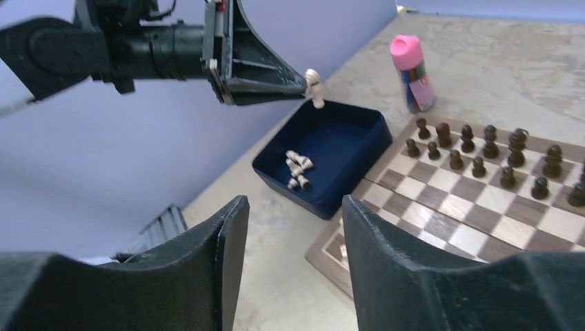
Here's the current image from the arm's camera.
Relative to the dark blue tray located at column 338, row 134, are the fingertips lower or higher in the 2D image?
lower
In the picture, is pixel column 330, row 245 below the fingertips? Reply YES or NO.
YES
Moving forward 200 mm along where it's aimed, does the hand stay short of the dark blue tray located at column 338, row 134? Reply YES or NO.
YES
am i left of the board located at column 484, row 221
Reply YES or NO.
YES
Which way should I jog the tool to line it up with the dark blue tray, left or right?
right
